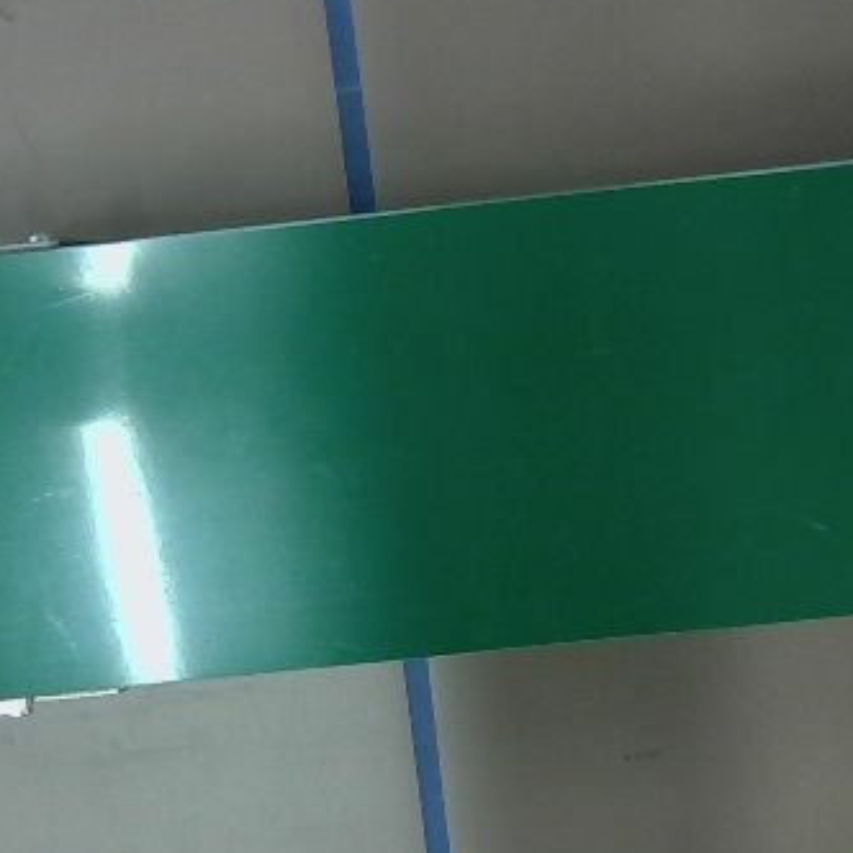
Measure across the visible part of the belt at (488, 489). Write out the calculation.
Actual span ≈ 15.0 cm
Endpoints: (458, 207), (505, 649)
Span in pixels = √((505 − 458)² + (649 − 207)²) = 444 px
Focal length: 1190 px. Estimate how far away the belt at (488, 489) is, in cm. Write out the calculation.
Distance = focal length × actual span / span in pixels = 1190 × 15.0 / 444 = 40.2 cm
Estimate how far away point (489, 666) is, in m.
0.48
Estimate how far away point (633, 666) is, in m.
0.48
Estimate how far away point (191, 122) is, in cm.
44.9
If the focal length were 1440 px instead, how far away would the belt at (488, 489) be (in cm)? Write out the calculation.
Distance = focal length × actual span / span in pixels = 1440 × 15.0 / 444 = 48.6 cm
